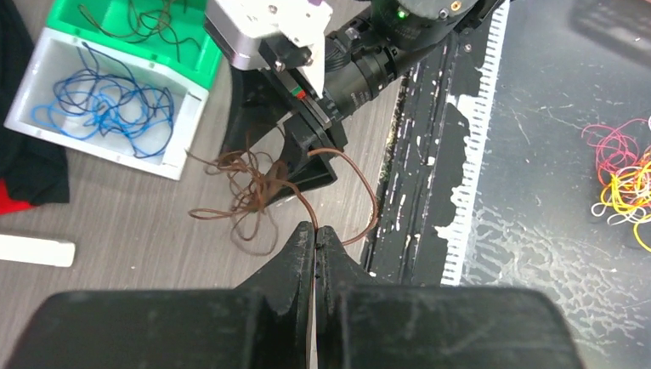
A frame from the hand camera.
Can you estimate how far point <135, 19> is from point <402, 252>, in mm?
Answer:
Just about 479 mm.
So how far away from us is point <457, 21> in this picture, in mm?
Answer:
Roughly 206 mm.
depth of point <640, 245>
[mm]
Answer:
Somewhere near 544 mm.
Using depth, how far is point <640, 245> from point <310, 201>, in mm?
Answer:
They're about 490 mm apart.
